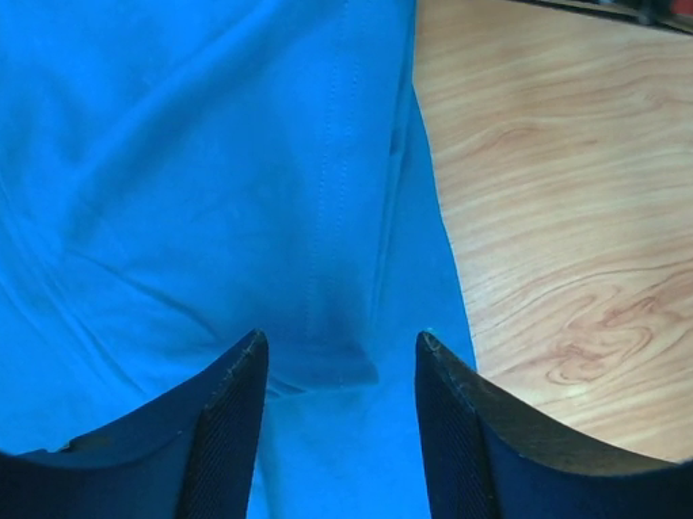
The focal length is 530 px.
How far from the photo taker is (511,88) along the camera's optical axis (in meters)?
0.196

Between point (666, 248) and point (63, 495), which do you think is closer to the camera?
point (63, 495)

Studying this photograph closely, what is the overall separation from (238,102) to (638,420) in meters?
0.197

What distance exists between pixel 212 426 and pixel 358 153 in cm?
12.0

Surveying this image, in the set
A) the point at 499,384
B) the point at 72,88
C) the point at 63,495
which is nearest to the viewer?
the point at 63,495

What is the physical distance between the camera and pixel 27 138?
0.173 meters

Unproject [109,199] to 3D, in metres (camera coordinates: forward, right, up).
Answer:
(0.177, -0.080, 0.020)

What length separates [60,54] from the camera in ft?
0.566

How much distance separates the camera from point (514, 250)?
200mm

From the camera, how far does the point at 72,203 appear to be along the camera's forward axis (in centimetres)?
17.6

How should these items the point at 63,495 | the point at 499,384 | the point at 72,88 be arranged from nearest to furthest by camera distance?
the point at 63,495 → the point at 72,88 → the point at 499,384

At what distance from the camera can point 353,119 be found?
183 mm

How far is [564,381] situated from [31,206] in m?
0.204

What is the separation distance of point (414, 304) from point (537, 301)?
0.050m

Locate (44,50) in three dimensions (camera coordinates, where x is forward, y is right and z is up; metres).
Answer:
(0.172, -0.098, 0.068)

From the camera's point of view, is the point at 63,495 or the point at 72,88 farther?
the point at 72,88

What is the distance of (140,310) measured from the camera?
18.0cm

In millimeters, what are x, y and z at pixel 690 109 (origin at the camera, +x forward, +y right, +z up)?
(204, 132, 58)

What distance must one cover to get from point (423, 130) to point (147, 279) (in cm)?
11.0

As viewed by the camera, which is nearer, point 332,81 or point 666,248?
point 332,81

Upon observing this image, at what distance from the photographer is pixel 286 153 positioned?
182 millimetres

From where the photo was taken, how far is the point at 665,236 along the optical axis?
0.207 meters
